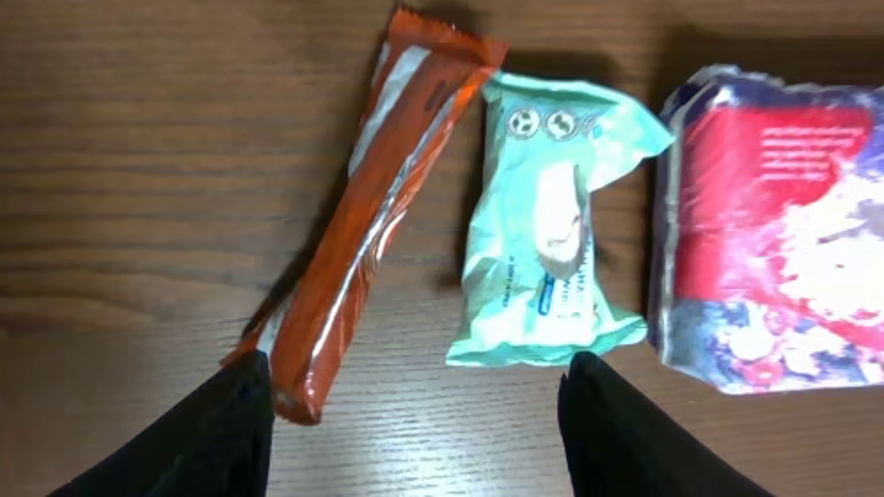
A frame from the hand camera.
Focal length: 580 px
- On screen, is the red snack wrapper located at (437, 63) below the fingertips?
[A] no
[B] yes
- A
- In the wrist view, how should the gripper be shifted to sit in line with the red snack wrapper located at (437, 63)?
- 0.9 centimeters right; 1.2 centimeters up
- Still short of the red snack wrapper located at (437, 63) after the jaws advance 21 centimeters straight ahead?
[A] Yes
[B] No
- B
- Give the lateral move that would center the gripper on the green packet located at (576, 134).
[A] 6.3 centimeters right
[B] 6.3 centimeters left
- A
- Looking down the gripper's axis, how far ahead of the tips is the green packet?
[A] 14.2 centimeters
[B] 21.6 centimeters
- A
